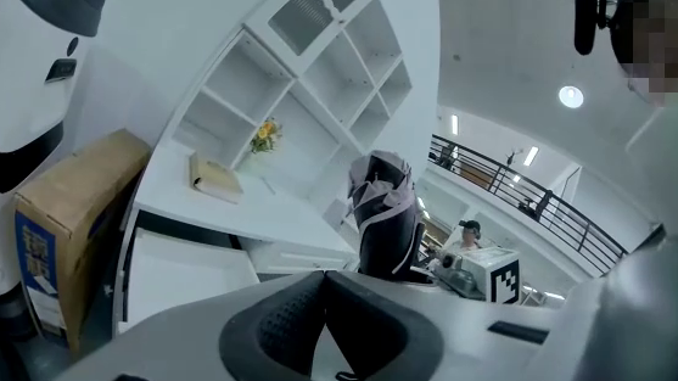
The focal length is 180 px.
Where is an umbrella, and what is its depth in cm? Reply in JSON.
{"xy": [385, 222], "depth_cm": 19.9}
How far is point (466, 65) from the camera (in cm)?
342.2
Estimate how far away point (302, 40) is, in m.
0.649
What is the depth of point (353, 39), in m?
1.045
